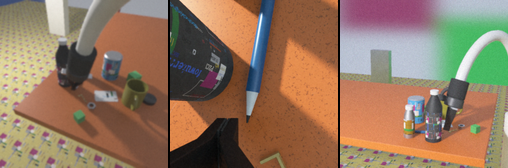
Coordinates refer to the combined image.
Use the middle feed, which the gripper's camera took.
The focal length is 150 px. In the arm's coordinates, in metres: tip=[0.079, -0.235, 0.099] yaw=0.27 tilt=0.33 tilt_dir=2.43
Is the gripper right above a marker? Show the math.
Marker: at (258, 54)
Where the gripper would land: (238, 129)
Error right in the picture ~ 0.019 m
Error up in the picture ~ 0.060 m
Picture right, in the arm's axes = (cos(yaw), sin(yaw)) = (cos(0.27), sin(0.27)) = (0.964, 0.267)
Picture up, in the arm's axes = (-sin(yaw), cos(yaw)) = (-0.267, 0.964)
Move = error right * picture right + error up * picture up = 0.019 * (0.964, 0.267) + 0.060 * (-0.267, 0.964) = (0.002, 0.063) m
Target = tip + move = (0.079, -0.235) + (0.002, 0.063) = (0.081, -0.172) m
Length of the move = sqrt(0.002**2 + 0.063**2) = 0.063 m
Lined up (within 0.02 m)? 0.063 >= 0.02, so no
